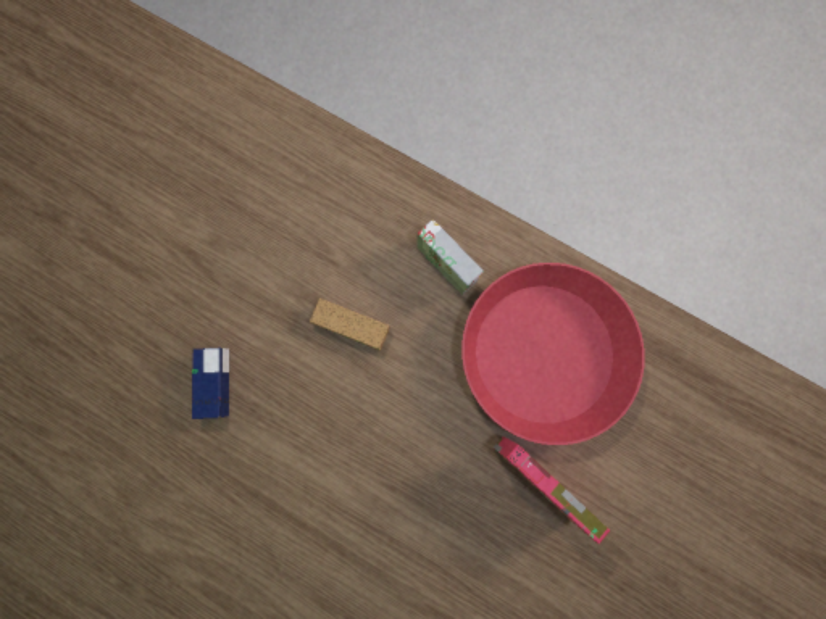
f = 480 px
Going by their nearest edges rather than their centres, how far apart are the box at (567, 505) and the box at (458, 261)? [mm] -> 126 millimeters
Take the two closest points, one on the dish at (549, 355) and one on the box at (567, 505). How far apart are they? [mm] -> 5 millimeters
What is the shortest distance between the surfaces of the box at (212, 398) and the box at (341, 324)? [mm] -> 75 millimeters
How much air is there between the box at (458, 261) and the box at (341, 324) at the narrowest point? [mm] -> 67 millimeters
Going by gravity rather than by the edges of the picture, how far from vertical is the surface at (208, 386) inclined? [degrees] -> 90 deg
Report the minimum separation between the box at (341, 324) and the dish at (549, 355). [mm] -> 64 millimeters
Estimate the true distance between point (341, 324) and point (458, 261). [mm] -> 112 millimeters
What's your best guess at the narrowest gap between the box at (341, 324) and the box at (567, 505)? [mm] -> 126 millimeters
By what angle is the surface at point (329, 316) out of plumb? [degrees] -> 89 deg
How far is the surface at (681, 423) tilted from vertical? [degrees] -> 90 deg
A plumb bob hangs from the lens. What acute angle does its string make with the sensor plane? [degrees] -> 81 deg
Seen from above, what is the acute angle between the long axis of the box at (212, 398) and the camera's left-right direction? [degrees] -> 87 deg
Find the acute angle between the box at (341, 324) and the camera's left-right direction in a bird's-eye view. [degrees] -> 22 deg
